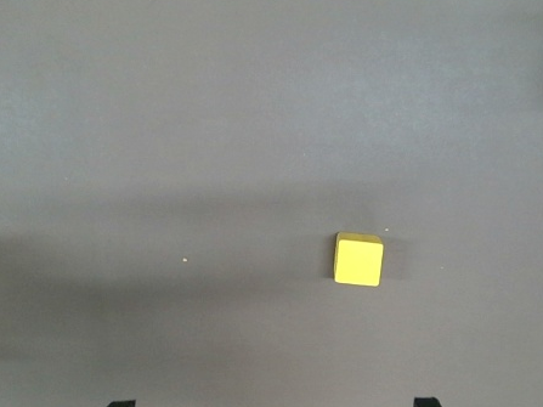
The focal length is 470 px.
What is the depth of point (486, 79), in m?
0.518
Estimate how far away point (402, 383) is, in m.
0.594
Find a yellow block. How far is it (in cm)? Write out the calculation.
Location: (358, 252)
Endpoints: (355, 283), (360, 235)
Size in the image = √((360 - 355)² + (283 - 235)²) = 48 px
Physical size ≈ 5.5 cm
Depth = focal length · physical size / size in the image = 470 · 5.5 / 48 = 53.9 cm
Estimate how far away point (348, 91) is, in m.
0.527
